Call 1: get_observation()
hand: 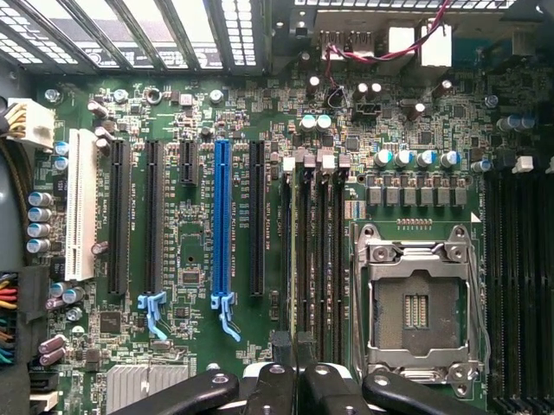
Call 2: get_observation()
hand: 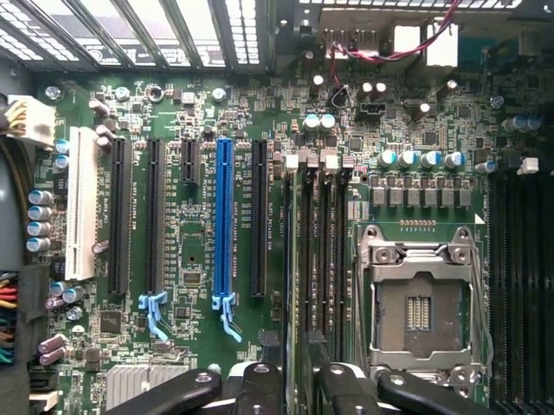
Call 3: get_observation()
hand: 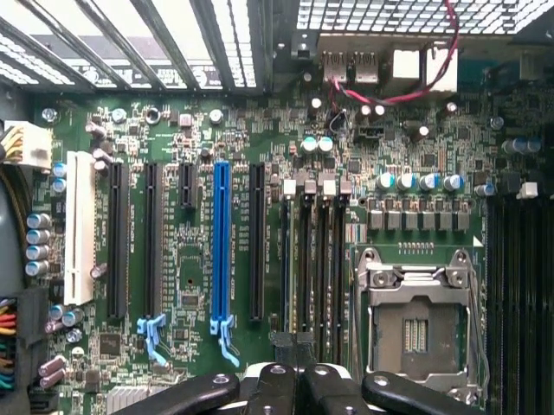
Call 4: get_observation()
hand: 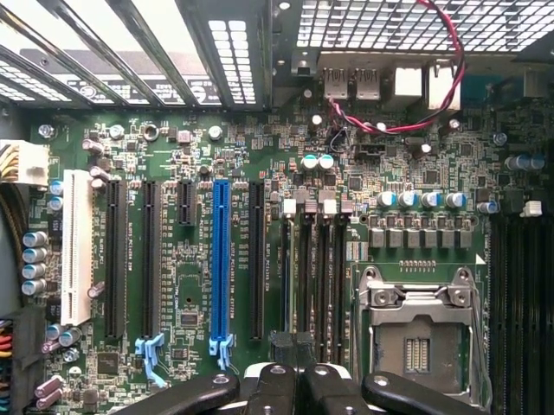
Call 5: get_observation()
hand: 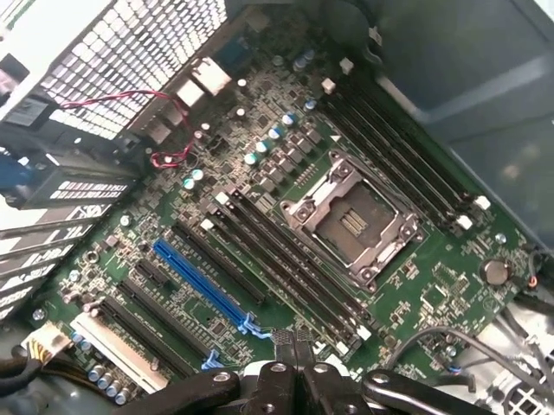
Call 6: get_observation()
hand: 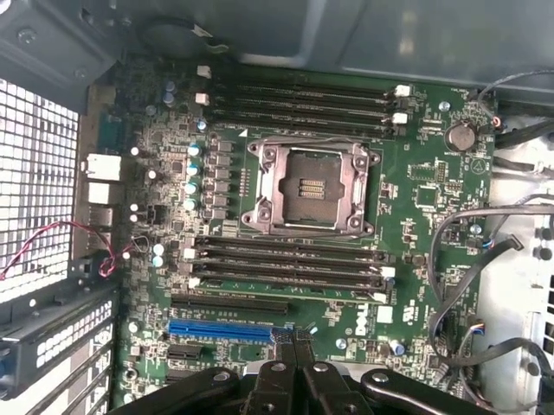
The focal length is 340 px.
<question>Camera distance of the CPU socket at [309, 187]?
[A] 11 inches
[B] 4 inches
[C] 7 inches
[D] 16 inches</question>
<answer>A</answer>
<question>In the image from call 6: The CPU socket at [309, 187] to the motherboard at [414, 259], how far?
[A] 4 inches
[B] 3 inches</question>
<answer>A</answer>
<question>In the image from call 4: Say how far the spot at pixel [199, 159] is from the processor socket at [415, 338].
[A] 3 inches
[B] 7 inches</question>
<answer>B</answer>
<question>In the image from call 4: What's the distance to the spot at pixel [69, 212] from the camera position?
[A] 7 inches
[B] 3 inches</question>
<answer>A</answer>
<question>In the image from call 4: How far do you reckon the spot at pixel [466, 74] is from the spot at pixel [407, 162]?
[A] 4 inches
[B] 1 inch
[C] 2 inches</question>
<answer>C</answer>
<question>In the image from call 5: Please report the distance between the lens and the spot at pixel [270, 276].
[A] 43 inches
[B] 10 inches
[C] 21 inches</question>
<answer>B</answer>
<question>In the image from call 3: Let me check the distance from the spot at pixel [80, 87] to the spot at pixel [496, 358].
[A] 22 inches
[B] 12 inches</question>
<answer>B</answer>
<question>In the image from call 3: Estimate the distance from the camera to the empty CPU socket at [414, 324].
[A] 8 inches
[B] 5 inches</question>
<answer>A</answer>
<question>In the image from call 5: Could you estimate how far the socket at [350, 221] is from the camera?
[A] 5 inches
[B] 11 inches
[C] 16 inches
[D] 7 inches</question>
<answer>B</answer>
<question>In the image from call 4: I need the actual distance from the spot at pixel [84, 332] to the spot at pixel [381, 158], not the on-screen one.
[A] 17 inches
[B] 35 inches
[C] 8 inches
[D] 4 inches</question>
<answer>C</answer>
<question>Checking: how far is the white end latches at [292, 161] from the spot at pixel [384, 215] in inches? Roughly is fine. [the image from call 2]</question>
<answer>3 inches.</answer>
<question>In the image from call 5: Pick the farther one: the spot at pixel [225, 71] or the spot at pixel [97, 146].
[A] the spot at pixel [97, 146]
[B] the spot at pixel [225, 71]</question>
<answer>B</answer>
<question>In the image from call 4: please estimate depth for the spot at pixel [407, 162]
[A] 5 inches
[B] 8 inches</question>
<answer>B</answer>
